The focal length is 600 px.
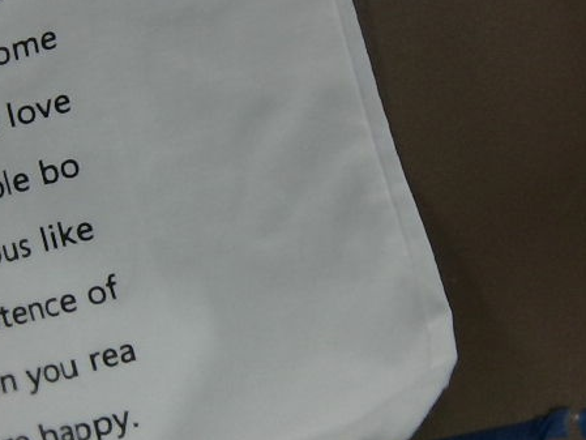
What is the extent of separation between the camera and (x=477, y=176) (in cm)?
19.8

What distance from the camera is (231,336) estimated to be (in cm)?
20.5

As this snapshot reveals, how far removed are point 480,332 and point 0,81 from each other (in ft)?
0.604

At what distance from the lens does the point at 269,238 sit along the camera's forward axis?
20.2 cm

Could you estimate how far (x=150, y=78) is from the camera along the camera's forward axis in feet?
0.661

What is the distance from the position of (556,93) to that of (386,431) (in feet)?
0.398

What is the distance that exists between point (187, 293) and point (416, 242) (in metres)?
0.078

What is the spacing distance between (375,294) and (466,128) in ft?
0.203

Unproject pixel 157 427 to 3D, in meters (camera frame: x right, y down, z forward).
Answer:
(-0.046, 0.070, 0.209)

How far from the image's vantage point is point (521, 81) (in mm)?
195

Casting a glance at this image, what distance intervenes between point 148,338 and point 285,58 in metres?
0.106

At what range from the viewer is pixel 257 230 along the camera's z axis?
20.2 cm

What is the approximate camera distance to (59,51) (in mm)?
203

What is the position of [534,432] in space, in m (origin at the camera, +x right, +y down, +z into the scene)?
(0.079, 0.069, 0.203)

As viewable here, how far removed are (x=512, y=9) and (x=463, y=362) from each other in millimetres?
116

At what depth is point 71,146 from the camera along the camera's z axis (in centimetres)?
20.6

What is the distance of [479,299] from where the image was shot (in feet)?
0.660

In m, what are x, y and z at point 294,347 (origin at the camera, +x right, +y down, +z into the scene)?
(0.000, 0.042, 0.203)
